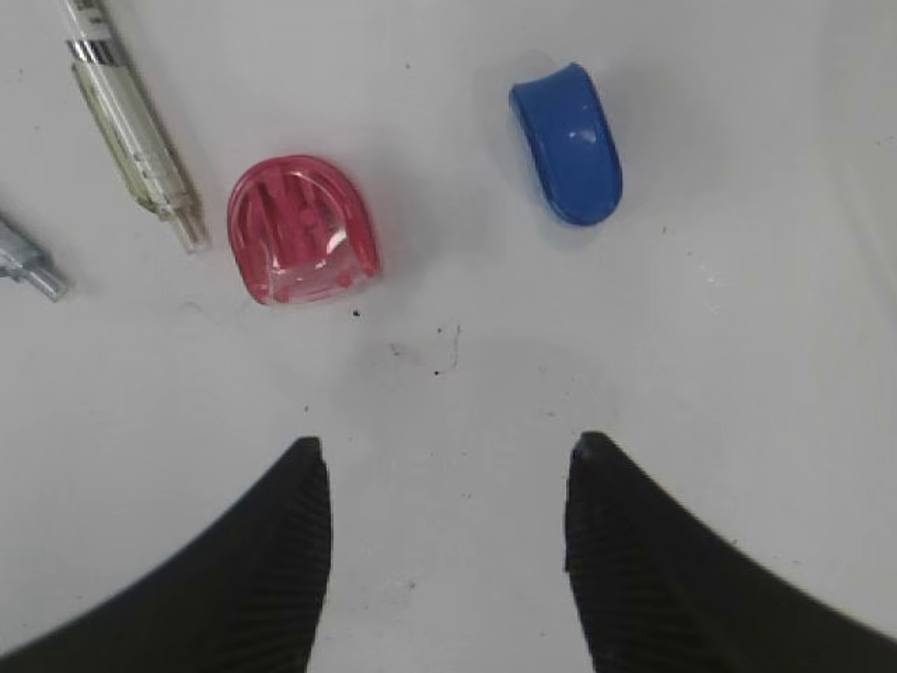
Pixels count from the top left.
Input: Determine the vertical component, in the gripper camera image, of the blue pencil sharpener located at [566, 139]'s offset from the gripper's pointing line. Give it in millimeters.
Output: Shift 43 millimetres up to line up.
Input: what's the side-to-side gap from the fingers to the blue pencil sharpener located at [566, 139]
Give it in millimeters.
Output: Estimate: 30 millimetres to the right.
Input: if the hand moves 120 millimetres straight ahead, does it still fall short of the blue pencil sharpener located at [566, 139]
Output: no
